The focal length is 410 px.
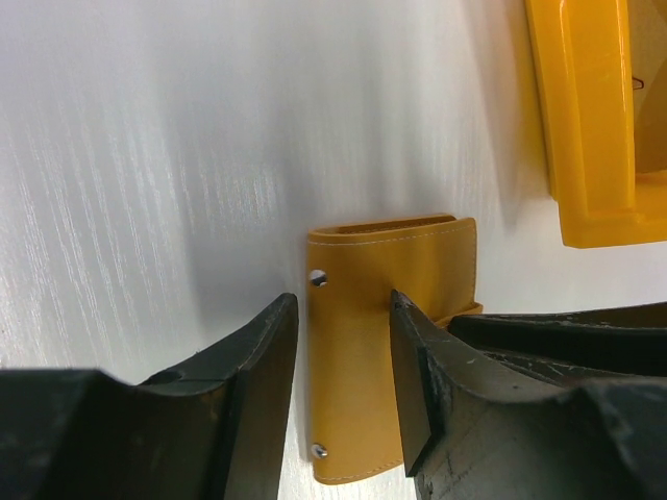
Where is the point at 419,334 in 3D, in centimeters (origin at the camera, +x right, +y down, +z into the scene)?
(2.0, 2.1, 10.1)

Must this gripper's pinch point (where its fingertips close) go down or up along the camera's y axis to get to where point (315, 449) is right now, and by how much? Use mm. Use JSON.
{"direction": "down", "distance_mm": 62}

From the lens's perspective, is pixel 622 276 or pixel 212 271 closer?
pixel 212 271

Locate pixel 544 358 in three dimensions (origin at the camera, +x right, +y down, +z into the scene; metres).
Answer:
(0.072, 0.038, 0.142)

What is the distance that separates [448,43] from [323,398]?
14.9 cm

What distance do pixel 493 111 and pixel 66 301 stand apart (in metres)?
0.178

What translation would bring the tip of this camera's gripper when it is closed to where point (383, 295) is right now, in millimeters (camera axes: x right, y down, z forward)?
(16, -2, 3)

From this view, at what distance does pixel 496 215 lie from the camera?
0.194m

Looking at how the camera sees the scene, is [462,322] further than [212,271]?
Yes

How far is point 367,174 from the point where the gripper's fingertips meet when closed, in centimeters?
5.0

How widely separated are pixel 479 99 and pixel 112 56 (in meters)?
0.140

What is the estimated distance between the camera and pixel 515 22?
0.175 m

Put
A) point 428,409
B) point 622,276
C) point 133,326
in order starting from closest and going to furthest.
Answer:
point 428,409
point 133,326
point 622,276

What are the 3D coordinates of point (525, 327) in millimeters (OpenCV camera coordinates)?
(67, 28, 145)

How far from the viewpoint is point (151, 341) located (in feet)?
0.432

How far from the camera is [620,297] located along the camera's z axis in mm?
263

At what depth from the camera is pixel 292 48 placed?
0.134 m

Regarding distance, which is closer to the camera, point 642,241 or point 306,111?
point 306,111

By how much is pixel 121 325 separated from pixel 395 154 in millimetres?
115

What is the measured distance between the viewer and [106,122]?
114mm

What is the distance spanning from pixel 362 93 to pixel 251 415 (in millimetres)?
116

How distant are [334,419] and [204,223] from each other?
90 mm

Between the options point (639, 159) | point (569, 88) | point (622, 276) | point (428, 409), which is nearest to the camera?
point (428, 409)

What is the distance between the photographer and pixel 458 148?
6.88 inches

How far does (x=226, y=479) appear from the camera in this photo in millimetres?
70

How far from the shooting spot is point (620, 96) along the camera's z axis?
15.2 cm

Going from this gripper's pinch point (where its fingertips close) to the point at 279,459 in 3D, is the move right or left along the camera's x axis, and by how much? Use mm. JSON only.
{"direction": "left", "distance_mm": 17}
